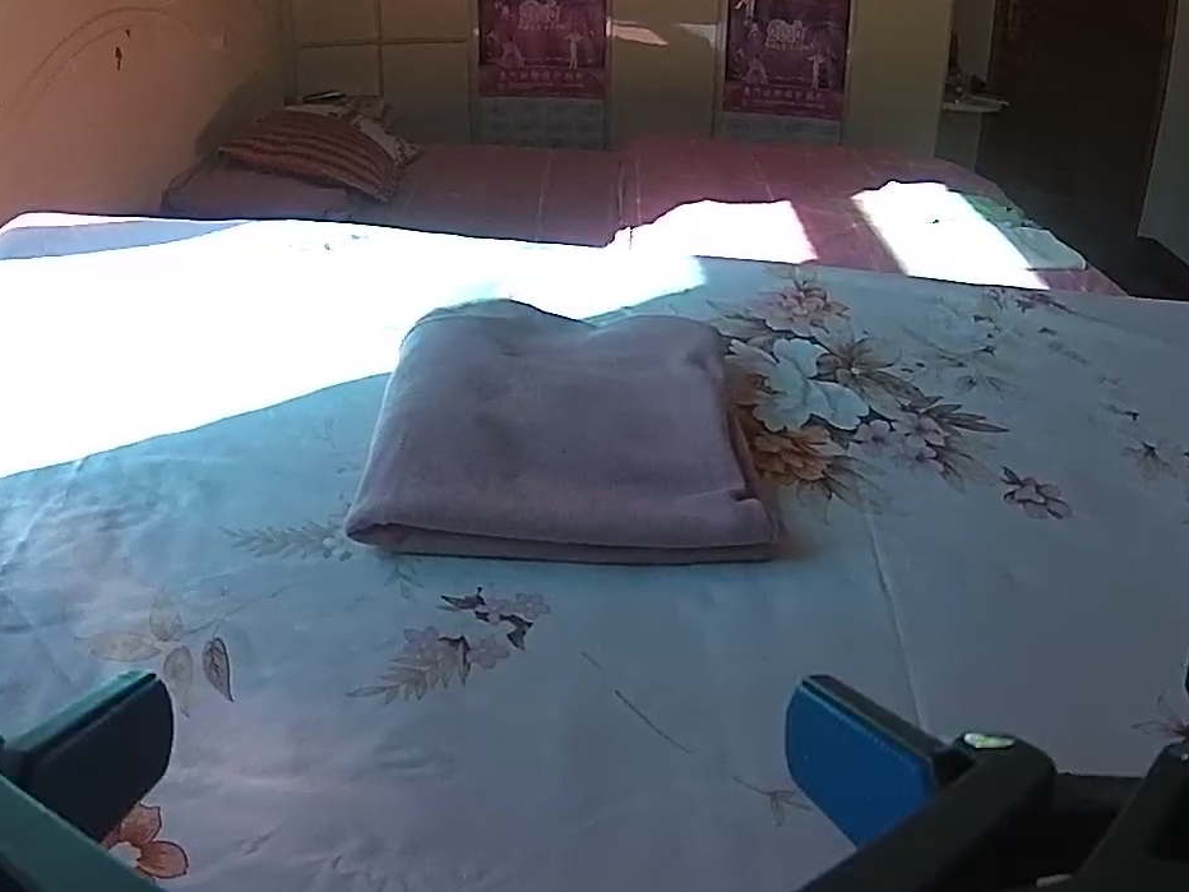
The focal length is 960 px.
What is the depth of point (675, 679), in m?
0.453
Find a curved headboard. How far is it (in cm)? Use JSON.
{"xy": [61, 104], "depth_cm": 143.2}
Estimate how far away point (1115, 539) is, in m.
0.524
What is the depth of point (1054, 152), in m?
3.032
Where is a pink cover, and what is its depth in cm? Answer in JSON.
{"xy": [738, 186], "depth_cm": 195.5}
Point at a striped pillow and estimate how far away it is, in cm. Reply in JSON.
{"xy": [317, 155], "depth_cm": 193.6}
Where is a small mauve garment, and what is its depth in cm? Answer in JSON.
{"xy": [561, 442], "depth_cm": 56.2}
